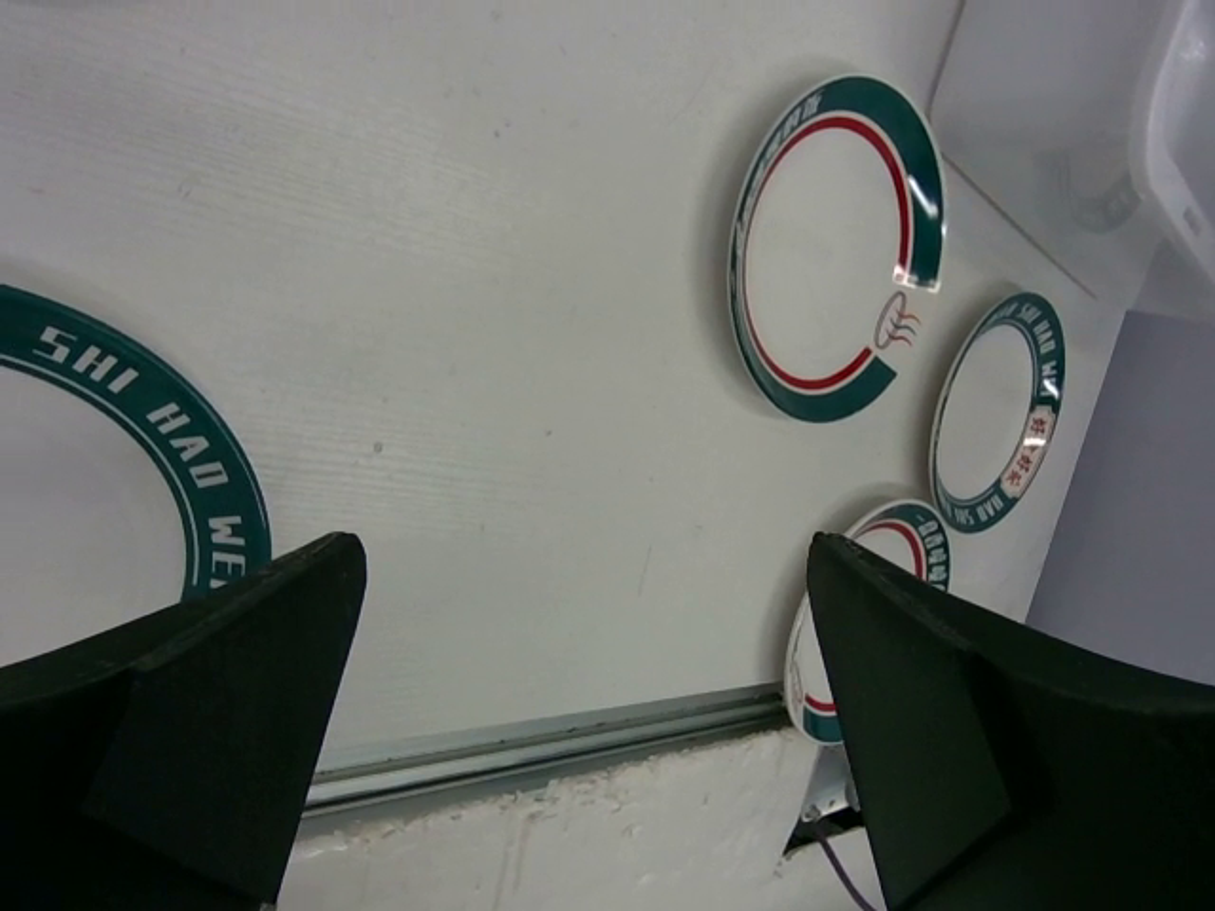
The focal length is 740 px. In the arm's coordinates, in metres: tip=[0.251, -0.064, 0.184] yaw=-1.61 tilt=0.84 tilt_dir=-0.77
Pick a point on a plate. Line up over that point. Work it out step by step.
Plate: at (838, 238)
Spot straight below the gripper: (316, 398)
Gap right in the picture ≈ 0.315 m
Gap up in the picture ≈ 0.059 m
Picture right, in the arm's axes = (cos(yaw), sin(yaw)) = (cos(-1.61), sin(-1.61)) = (-0.039, -0.999)
Picture up, in the arm's axes = (-sin(yaw), cos(yaw)) = (0.999, -0.039)
Move = gap right × picture right + gap up × picture up = 0.315 × (-0.039, -0.999) + 0.059 × (0.999, -0.039) = (0.047, -0.317) m
Goal = tip + move = (0.251, -0.064) + (0.047, -0.317) = (0.298, -0.381) m
Distance to move = √(0.047² + (-0.317)²) = 0.320 m
Lined up to begin with (within 0.02 m)? 0.320 ≥ 0.02, so no
